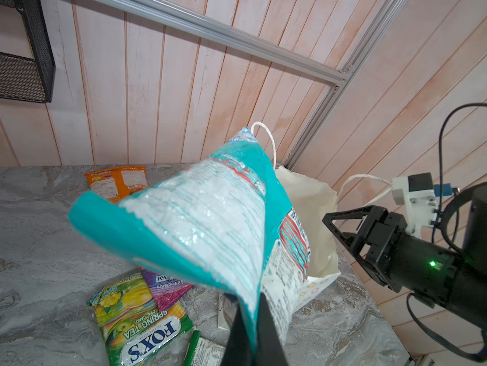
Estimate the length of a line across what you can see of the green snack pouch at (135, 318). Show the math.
Physical size ~ 13.4 cm
Endpoints: (113, 284), (156, 351)
Apparent size = sqrt((156 - 113)**2 + (351 - 284)**2) = 80 px
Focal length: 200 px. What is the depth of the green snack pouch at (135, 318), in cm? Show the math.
Distance = focal length * physical size / apparent size = 200 * 13.4 / 80 = 33.5 cm
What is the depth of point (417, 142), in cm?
55.5
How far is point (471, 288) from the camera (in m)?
0.189
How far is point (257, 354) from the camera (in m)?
0.062
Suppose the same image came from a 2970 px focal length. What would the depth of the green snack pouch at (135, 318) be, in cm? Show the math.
Distance = focal length * physical size / apparent size = 2970 * 13.4 / 80 = 497.5 cm
